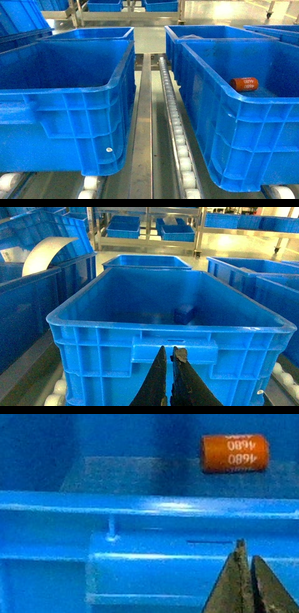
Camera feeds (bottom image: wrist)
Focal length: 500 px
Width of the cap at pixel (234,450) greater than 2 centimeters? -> Yes
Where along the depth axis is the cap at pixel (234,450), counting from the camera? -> 60.0 centimeters.
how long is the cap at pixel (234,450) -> Around 8.2 centimeters, longest side.
